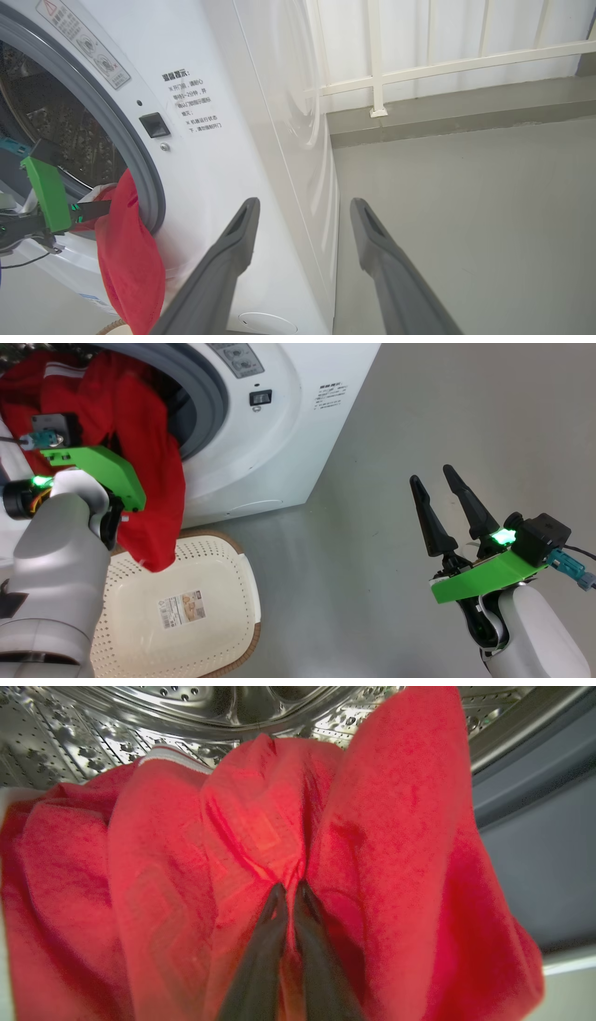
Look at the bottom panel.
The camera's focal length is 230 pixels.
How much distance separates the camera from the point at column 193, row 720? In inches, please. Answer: 11.7 in
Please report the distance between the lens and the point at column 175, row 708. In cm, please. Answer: 27.9 cm
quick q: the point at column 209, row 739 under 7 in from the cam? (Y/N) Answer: N
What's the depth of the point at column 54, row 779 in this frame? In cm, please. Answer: 21.1 cm
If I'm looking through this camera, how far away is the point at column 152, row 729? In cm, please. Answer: 27.4 cm
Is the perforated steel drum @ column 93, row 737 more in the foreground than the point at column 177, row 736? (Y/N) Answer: Y
